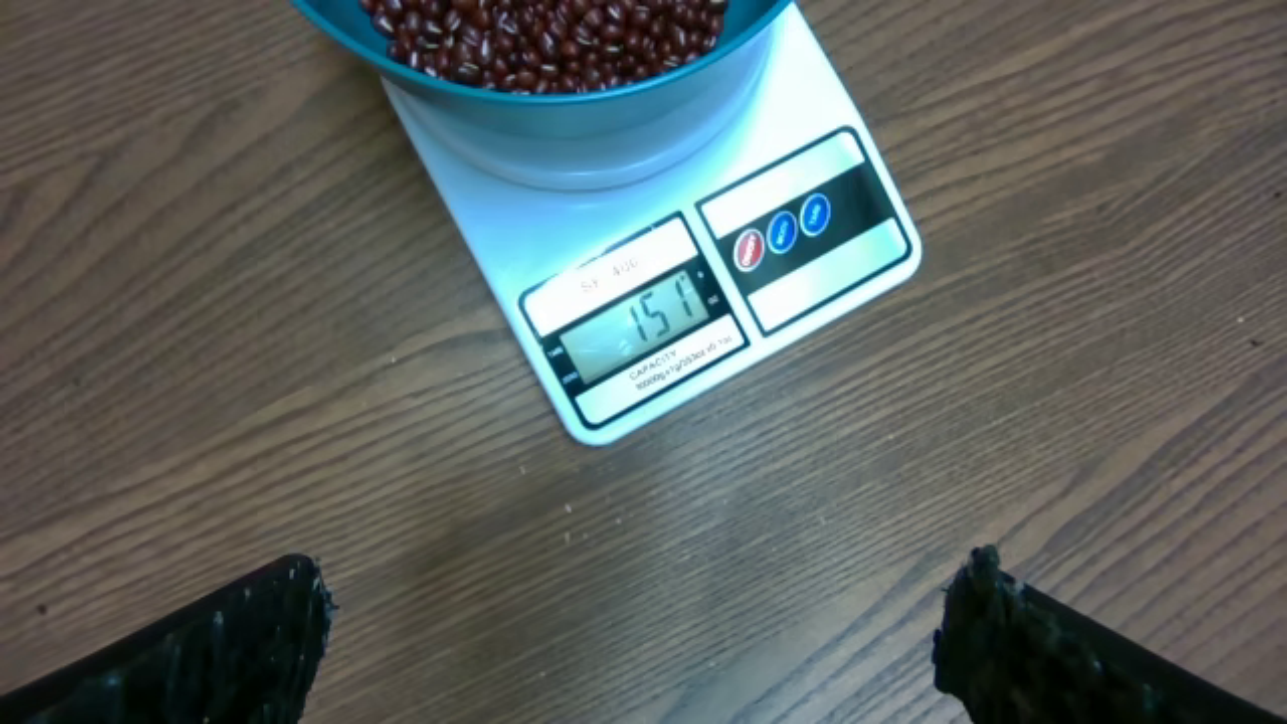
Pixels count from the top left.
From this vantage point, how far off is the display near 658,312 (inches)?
9.4 inches
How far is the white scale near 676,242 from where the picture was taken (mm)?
237 millimeters
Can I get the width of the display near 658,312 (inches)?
0.8 inches
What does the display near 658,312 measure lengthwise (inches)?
2.0 inches
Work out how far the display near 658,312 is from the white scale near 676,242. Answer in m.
0.026 meters
